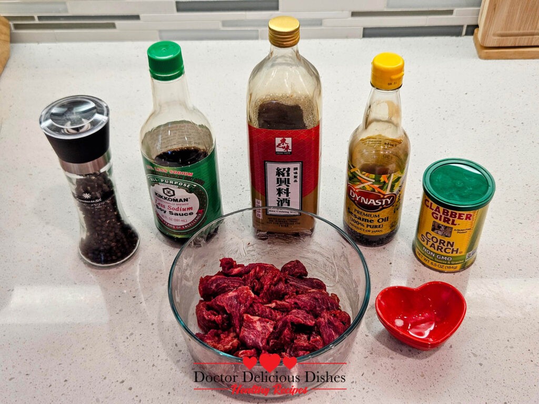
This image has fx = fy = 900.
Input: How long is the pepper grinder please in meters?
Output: about 0.168 m
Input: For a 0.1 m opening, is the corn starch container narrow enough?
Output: yes
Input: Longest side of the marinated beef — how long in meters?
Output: about 0.141 m
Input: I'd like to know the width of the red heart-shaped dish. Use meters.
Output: about 0.085 m
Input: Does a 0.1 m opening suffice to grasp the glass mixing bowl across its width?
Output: no
